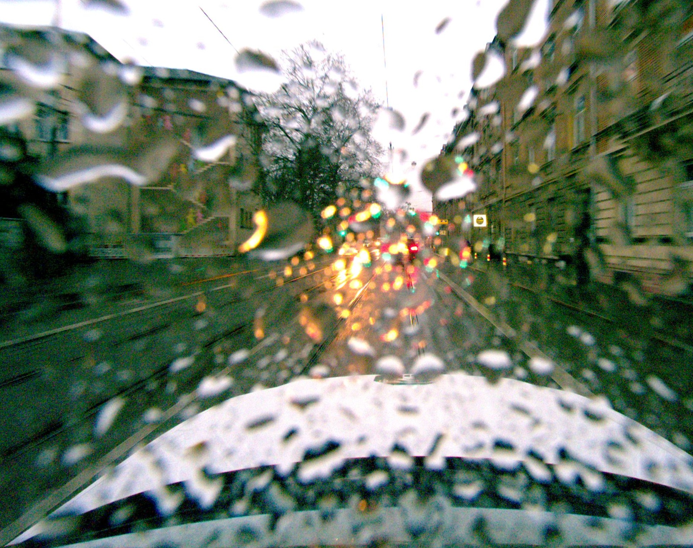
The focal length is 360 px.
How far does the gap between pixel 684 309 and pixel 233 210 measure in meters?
28.8

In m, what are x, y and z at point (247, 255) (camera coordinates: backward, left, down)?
(-34.30, 8.68, -1.78)

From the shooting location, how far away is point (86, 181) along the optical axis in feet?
81.6

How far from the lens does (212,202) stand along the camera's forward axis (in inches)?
1190

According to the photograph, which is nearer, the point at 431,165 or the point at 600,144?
the point at 600,144

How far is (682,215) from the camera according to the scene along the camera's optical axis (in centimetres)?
786

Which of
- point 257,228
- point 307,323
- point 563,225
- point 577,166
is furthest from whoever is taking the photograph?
point 257,228

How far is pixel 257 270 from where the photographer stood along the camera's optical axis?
19975mm

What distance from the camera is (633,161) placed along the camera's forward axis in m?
9.23

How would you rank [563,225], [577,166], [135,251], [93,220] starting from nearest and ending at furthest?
[577,166]
[563,225]
[93,220]
[135,251]

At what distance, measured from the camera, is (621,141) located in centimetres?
844

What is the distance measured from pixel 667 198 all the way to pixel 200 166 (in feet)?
98.8

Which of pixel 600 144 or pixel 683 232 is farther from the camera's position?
pixel 600 144

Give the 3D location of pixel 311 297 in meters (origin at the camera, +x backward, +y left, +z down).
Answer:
(-9.81, 0.85, 0.59)

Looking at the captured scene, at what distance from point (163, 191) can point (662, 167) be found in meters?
31.4

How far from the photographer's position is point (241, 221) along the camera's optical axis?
33314 millimetres

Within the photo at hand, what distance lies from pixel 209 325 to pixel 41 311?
4489 mm

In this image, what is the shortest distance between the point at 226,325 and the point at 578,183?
1303cm

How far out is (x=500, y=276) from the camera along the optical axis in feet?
48.1

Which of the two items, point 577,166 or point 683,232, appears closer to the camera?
point 683,232

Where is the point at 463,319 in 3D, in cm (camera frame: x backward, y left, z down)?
(-671, -227, 86)

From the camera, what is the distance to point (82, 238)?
25.0m

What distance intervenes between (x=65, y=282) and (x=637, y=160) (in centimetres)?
3008
